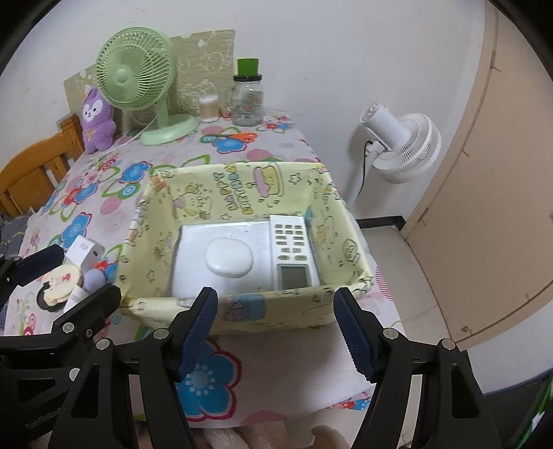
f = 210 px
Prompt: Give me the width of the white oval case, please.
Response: 54 mm

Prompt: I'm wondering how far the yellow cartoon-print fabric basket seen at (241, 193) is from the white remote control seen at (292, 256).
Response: 92 mm

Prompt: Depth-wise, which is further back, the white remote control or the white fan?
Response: The white fan

